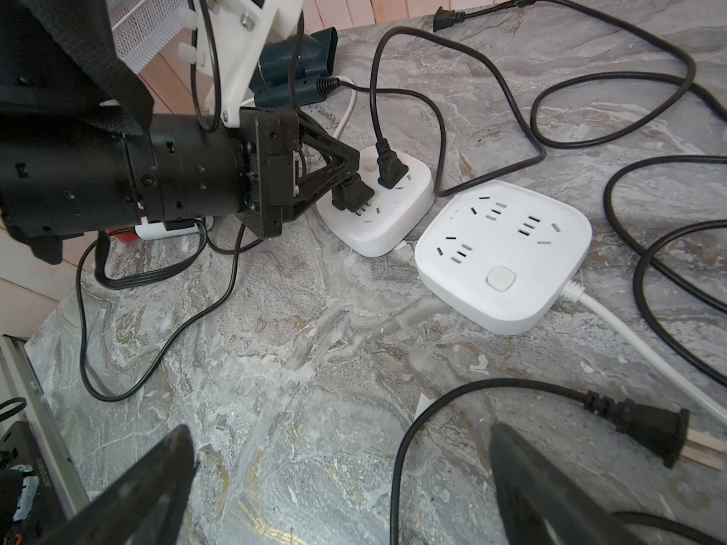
Depth-wise, of the spot at (101, 74) and the spot at (349, 37), the nearer is the spot at (101, 74).
The spot at (418, 449) is at a depth of 21.0cm.
Straight-line distance, the spot at (518, 355) to the spot at (101, 74): 26.9cm.
For the spot at (397, 270) versus the spot at (518, 355), the deeper object is the spot at (397, 270).
The distance between the camera and the spot at (285, 514) comes out to 21.6cm.
The camera is separated from the spot at (496, 300) by 21.0cm.
